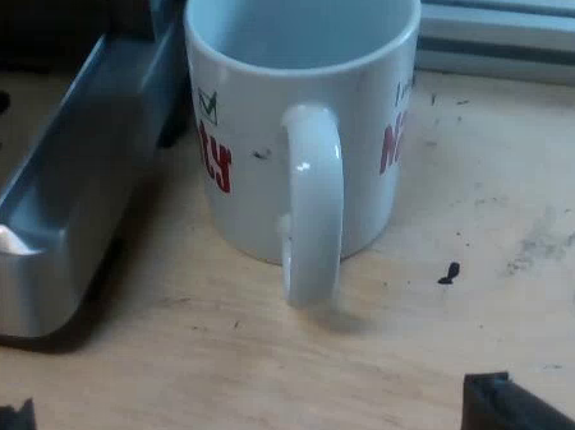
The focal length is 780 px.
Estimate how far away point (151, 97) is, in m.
0.322
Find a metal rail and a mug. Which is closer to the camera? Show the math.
Metal rail: at (519, 31), depth ≈ 36.4 cm
Mug: at (302, 107), depth ≈ 25.1 cm
Comparison: 25.1 < 36.4
Closer: mug
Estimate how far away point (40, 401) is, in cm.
28.1
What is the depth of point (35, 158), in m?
0.282
